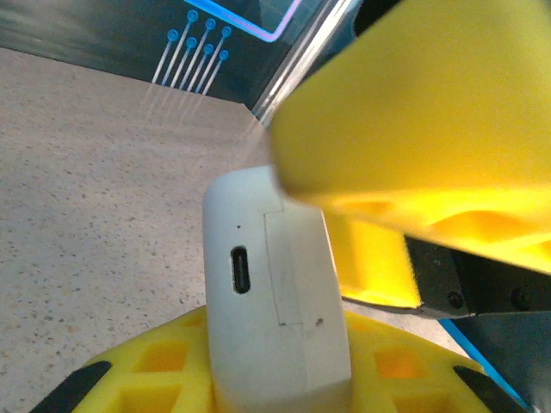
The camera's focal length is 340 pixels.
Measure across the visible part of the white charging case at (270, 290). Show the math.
True span ≈ 2.4 cm
Edges: (207, 294), (337, 287)
Span in the image = sqrt((337 - 207)^2 + (294 - 287)^2) = 130 px
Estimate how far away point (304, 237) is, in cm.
6.4
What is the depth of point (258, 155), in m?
0.59
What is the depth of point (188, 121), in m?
0.53
